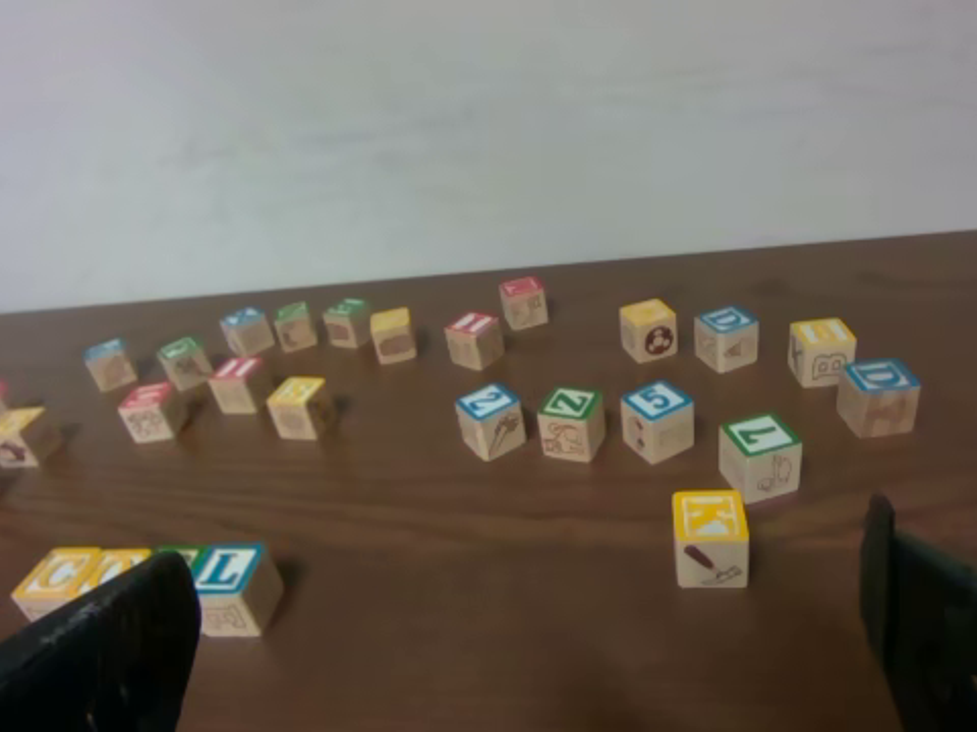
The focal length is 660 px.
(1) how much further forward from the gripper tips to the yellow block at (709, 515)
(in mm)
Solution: Close to 165 mm.
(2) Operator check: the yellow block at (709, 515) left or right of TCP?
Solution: For the yellow block at (709, 515), it's right.
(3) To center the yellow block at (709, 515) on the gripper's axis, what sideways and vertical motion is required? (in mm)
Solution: Shift 85 mm to the right and 110 mm down.
